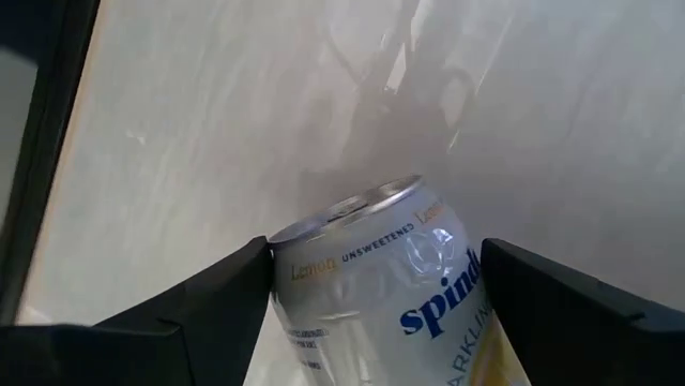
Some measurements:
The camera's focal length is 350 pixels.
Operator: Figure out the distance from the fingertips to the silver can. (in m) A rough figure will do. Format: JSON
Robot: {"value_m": 0.02}
